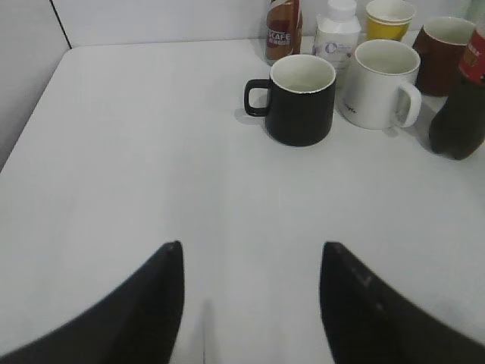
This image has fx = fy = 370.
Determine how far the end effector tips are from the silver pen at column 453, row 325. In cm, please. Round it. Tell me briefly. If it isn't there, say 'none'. none
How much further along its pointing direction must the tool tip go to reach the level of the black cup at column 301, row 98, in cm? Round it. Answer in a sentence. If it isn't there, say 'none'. In the gripper's forward direction, the gap from the tips to the black cup at column 301, row 98 measures 34 centimetres.
